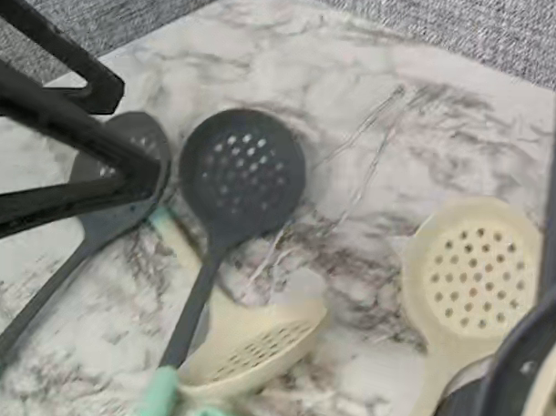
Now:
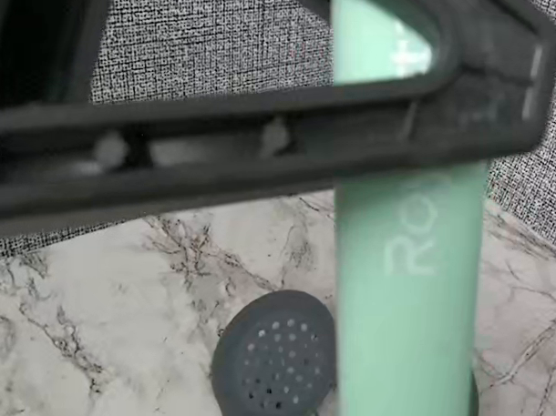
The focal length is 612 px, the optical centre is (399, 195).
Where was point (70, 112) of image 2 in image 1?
moved
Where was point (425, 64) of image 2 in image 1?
moved
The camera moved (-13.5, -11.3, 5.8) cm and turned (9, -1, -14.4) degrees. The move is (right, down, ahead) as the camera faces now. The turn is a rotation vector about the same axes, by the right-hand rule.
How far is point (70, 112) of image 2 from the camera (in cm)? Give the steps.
Match in image 1: it moved, so can't triangulate
Depth ≈ 5.6 cm
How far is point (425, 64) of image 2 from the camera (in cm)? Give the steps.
Match in image 1: it moved, so can't triangulate
Depth ≈ 6.7 cm
